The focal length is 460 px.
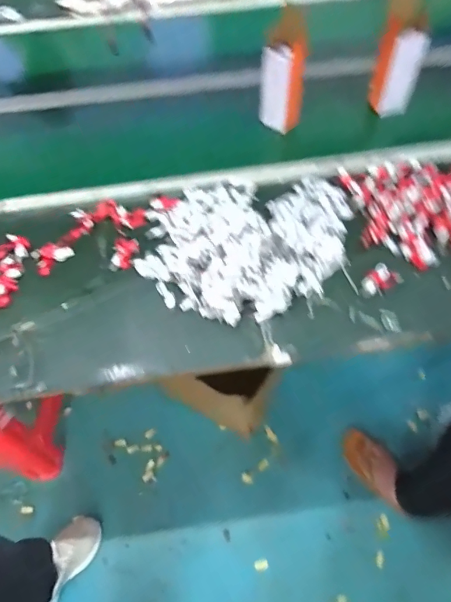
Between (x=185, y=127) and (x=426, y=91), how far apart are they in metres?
0.624

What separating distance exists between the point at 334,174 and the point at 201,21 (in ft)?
2.178

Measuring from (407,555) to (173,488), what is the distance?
2.478 feet

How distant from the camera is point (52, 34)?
133.6 cm

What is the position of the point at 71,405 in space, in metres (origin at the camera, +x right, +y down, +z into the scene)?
(-0.519, 0.352, 1.552)

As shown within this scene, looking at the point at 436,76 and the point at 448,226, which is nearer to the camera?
the point at 448,226

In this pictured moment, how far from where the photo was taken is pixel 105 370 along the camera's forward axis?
767mm

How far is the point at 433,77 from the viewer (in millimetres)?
1103

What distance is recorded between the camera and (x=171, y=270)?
846mm

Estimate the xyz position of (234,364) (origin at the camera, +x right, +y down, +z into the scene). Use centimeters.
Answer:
(1.5, 10.2, 74.5)

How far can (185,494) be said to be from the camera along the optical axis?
1.368 metres

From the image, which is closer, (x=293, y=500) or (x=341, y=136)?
(x=341, y=136)

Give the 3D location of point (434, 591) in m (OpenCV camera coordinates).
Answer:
(0.612, 0.851, 1.351)

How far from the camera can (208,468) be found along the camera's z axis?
4.613ft

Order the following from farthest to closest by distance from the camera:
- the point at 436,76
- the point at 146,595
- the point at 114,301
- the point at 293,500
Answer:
the point at 293,500 → the point at 146,595 → the point at 436,76 → the point at 114,301

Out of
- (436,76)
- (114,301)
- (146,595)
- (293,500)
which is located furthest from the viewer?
(293,500)

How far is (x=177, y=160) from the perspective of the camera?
54.47 inches

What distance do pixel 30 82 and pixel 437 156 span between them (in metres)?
1.181

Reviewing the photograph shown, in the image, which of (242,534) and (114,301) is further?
(242,534)

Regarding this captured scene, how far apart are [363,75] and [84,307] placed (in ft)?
2.763

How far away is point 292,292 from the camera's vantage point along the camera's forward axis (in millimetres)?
820

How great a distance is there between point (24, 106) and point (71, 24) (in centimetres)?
35.1

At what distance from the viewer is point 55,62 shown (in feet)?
4.482
